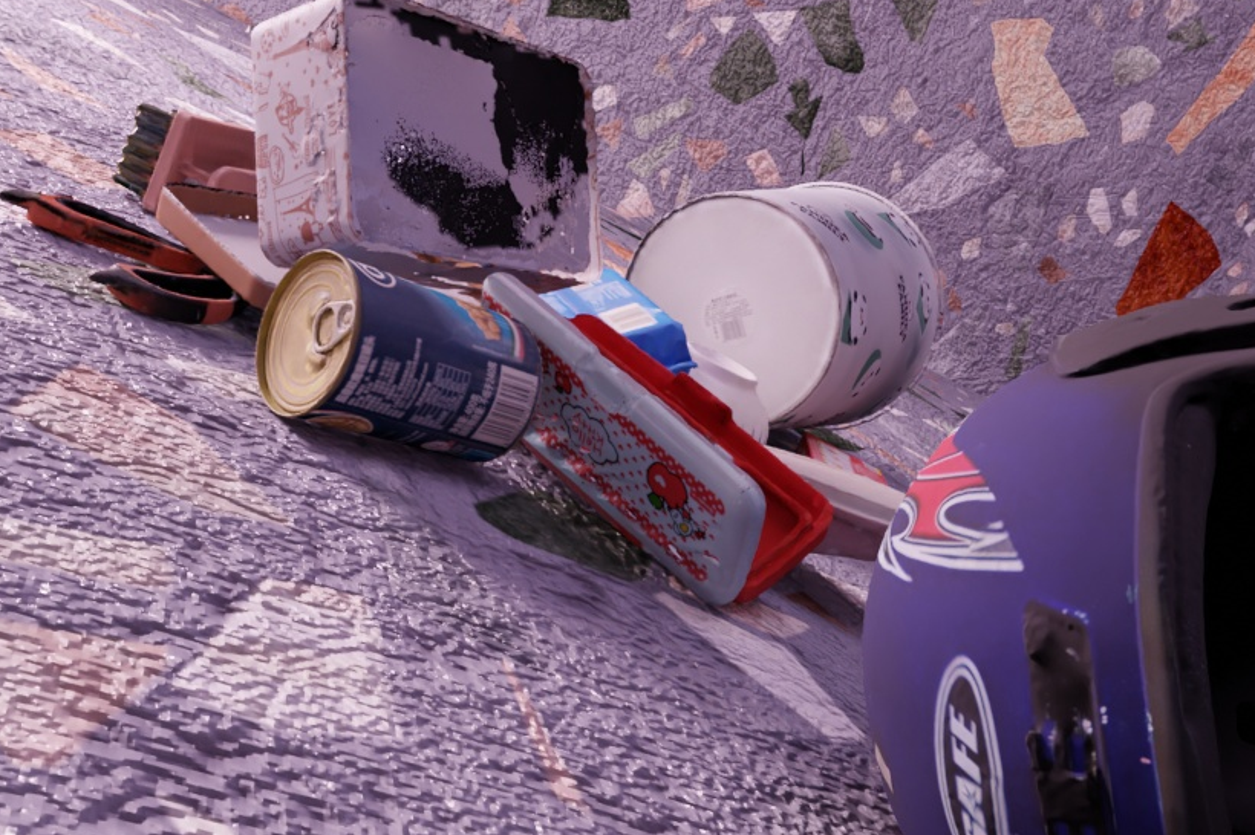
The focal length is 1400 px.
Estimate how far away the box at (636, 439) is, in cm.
70.6
